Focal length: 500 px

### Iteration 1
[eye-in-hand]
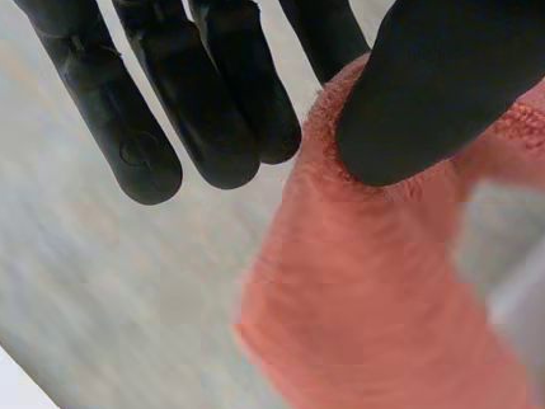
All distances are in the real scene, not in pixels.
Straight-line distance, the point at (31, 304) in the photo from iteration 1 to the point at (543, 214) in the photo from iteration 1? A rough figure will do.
They're about 0.62 metres apart.


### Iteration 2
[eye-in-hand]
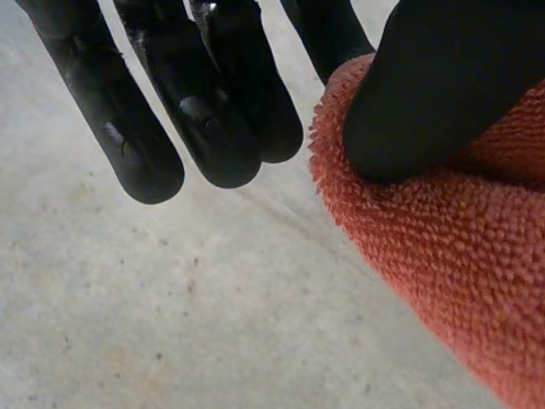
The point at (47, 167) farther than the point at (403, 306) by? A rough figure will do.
Roughly 0.16 metres.


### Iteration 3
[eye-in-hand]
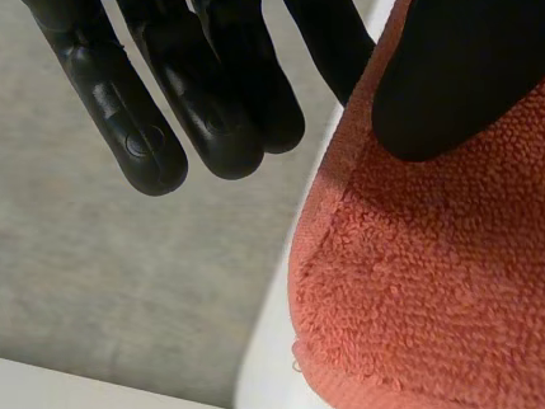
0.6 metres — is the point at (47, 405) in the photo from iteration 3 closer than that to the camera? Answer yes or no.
yes


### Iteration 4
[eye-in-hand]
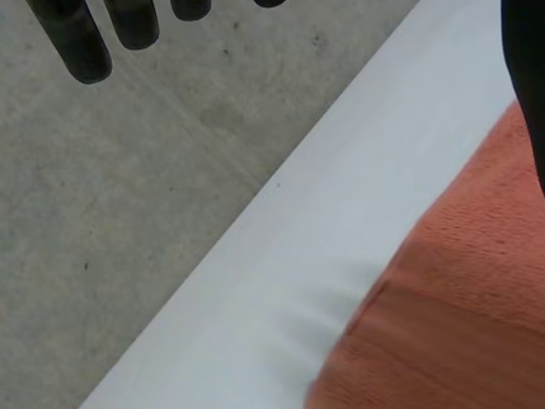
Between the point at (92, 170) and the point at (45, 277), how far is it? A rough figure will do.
Roughly 0.13 metres.

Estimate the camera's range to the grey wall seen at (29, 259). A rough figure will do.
About 0.55 metres.

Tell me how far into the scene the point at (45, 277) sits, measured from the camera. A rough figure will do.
The camera is 0.56 metres from the point at (45, 277).

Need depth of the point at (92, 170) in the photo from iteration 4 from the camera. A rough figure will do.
Estimated at 0.58 metres.

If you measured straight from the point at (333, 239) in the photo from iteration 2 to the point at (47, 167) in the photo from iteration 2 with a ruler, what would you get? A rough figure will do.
~0.49 metres

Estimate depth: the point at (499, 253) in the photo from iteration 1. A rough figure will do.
Estimated at 0.61 metres.

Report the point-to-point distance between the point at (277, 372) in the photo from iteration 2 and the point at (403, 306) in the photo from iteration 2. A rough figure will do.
Around 0.19 metres, point to point.

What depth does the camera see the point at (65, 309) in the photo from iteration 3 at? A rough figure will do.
0.53 metres, roughly.

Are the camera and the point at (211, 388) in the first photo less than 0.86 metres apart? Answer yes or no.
yes

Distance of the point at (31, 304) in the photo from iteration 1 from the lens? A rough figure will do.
It's 0.58 metres away.

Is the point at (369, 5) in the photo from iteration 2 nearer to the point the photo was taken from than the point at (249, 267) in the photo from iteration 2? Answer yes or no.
no

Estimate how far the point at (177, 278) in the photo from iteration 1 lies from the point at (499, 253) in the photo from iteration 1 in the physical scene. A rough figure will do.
My estimate is 0.39 metres.

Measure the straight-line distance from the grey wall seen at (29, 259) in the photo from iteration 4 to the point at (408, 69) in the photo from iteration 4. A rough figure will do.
The distance is about 0.46 metres.

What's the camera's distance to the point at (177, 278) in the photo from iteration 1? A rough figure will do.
Somewhere near 0.59 metres.

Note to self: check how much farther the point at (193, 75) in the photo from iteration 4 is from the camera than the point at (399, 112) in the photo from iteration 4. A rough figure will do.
By about 0.16 metres.

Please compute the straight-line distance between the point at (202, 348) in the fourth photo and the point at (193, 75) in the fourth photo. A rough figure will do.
They're about 0.35 metres apart.

